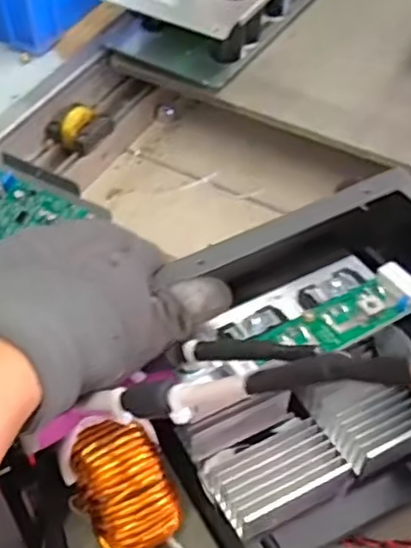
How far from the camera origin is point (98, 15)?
0.755m

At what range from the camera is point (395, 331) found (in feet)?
1.233

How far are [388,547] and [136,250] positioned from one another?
23.6 cm

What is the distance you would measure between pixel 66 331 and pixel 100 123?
47.7 cm

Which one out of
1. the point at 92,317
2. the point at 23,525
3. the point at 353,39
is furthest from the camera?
the point at 353,39

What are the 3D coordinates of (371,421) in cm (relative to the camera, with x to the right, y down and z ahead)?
(9.1, 8.2, 36.5)

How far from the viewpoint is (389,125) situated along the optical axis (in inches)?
26.41

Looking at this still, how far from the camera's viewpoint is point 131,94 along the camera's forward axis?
2.519 ft

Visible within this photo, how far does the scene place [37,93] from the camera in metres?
0.679

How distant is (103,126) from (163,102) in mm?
117

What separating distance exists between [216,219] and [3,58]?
290mm

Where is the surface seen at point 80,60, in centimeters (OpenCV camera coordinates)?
(-13.5, -22.7, 71.6)

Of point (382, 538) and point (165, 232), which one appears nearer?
point (382, 538)

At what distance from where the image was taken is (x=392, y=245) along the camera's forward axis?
1.396 feet

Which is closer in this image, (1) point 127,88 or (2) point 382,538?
(2) point 382,538

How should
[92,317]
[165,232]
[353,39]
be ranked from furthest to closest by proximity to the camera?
[353,39], [165,232], [92,317]

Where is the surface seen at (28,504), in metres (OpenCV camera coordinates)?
(-0.102, 0.134, 0.361)

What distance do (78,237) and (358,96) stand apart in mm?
480

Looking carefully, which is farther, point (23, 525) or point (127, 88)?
point (127, 88)

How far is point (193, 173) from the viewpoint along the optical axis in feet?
2.385

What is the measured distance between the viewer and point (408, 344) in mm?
371

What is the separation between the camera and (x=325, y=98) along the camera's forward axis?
691 mm

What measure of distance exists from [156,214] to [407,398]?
0.367m
